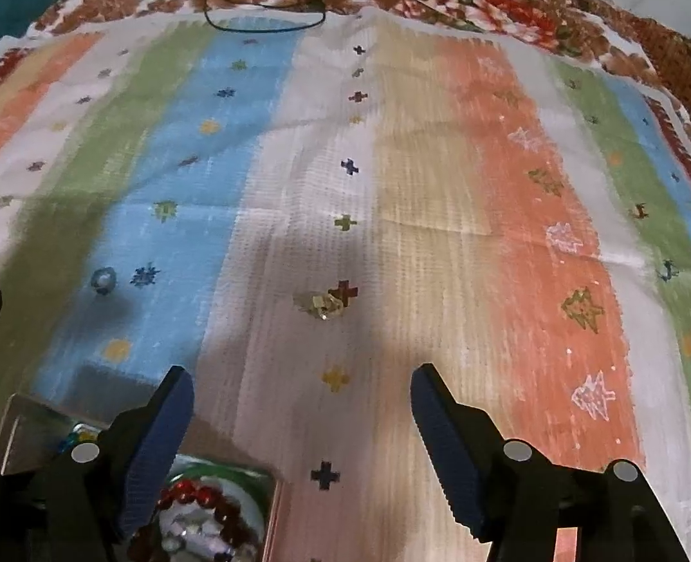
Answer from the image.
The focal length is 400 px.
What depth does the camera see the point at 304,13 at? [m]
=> approx. 0.510 meters
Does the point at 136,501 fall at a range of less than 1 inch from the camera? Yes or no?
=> no
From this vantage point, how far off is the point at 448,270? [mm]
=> approx. 274 millimeters
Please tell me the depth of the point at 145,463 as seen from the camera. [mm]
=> approx. 74 millimeters
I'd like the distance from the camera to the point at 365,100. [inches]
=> approx. 14.8 inches
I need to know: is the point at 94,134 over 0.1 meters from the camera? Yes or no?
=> yes
